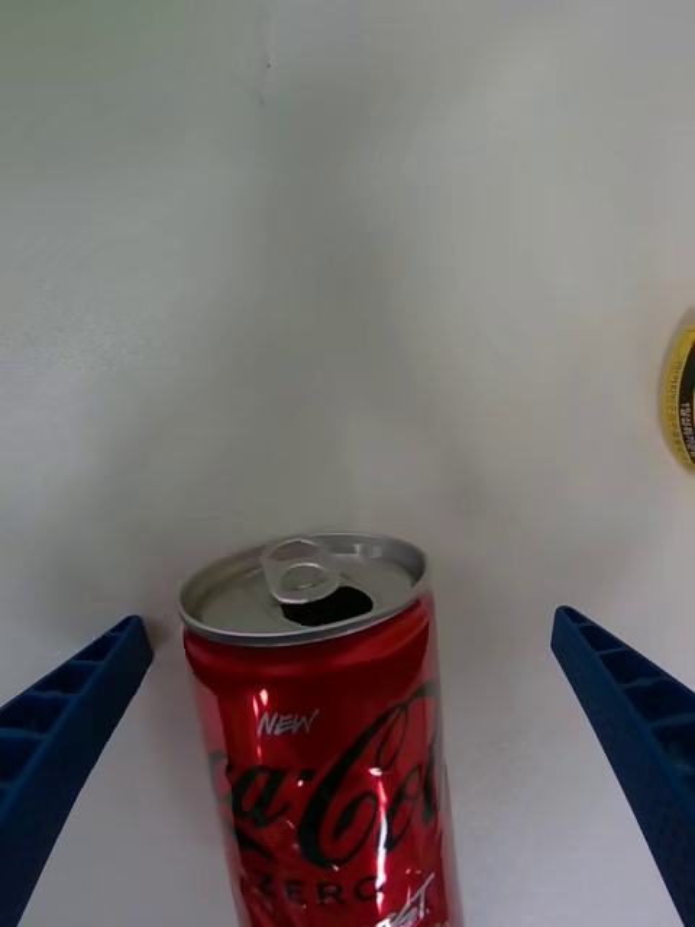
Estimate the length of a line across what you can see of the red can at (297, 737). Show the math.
Real size ≈ 4.7 cm
Edge pixels: (206, 746), (440, 725)
Size in pixels = √((440 - 206)² + (746 - 725)²) = 235 px
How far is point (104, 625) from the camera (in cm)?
13.5
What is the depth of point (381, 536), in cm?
15.0
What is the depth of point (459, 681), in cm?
16.3
